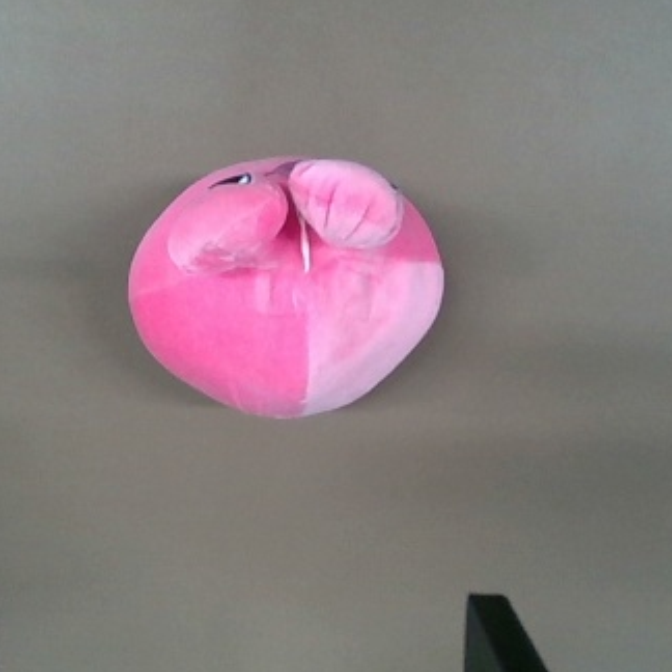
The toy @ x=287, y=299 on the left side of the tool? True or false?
false
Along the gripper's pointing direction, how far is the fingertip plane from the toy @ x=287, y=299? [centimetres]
24.5 cm forward.
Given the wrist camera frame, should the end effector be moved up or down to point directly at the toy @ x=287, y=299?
Up, as the camera sees it.
